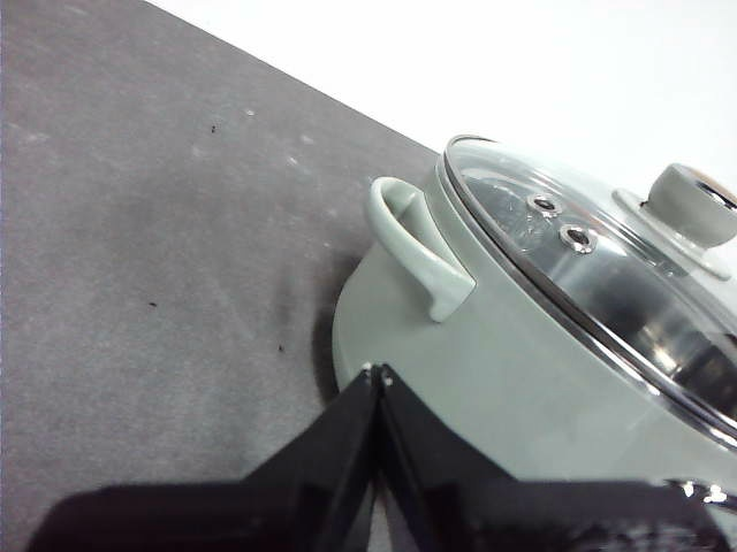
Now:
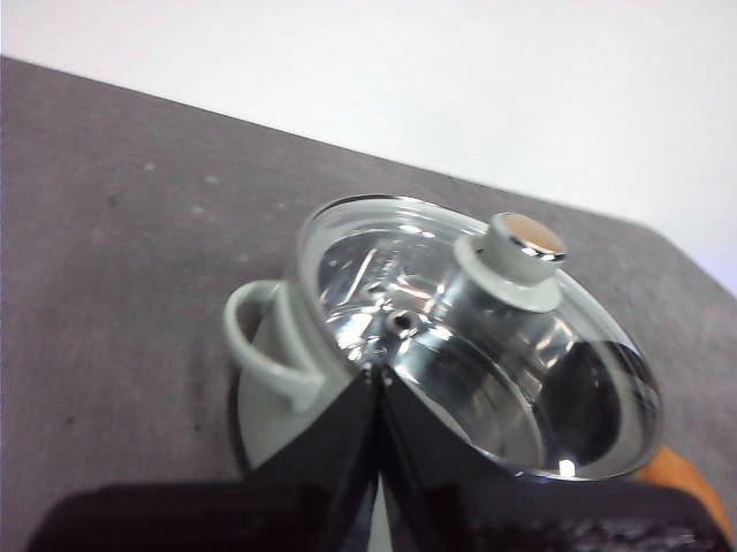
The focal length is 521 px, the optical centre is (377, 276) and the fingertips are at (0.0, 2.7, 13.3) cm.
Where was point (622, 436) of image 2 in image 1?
out of view
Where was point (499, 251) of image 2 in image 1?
[677, 197]
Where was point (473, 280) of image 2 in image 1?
[641, 224]
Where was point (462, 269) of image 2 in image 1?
[629, 211]
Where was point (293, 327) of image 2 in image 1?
[435, 226]
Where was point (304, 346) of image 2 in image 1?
[451, 245]
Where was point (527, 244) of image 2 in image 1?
[715, 190]
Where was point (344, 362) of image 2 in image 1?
[507, 264]
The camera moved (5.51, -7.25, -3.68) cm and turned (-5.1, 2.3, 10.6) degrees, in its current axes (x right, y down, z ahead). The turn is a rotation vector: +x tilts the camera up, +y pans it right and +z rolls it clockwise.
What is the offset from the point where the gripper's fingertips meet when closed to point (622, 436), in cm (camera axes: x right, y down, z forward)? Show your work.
In image 1: out of view, so can't triangulate
Depth ≈ 29.9 cm
Right of the camera ≈ 13.9 cm
Down from the camera ≈ 9.1 cm
Offset = (right, down, depth) - fingertips = (13.9, 9.1, 29.9) - (0.0, 2.7, 13.3) = (13.9, 6.4, 16.6) cm
Between the fingers? no
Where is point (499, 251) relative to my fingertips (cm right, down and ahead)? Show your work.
In image 1: (677, 197)
Lens distortion: small
With the camera's turn undone = (677, 197) rotated by (5.1, -2.3, -10.6) degrees = (632, 99)
Disparity in y = 99 - 251 = -152 px
Pixels from centre = 99 - 276 = -177 px
Depth = (focal length * move down - pixels from centre * move ahead) / disparity = (521 * (-7.25) - (-177) * (-3.68)) / (-152) = (-3777.25 - 651.36) / (-152) = -4428.61 / (-152) = 29.1 cm
Right of the camera = (x - centre x) * depth / focal length = (499 - 377) * 29.1 / 521 = 6.8 cm
Down from the camera = (y - centre y) * depth / focal length = (251 - 276) * 29.1 / 521 = -1.4 cm
Offset = (right, down, depth) - fingertips = (6.8, -1.4, 29.1) - (0.0, 2.7, 13.3) = (6.8, -4.1, 15.8) cm
Between the fingers? no
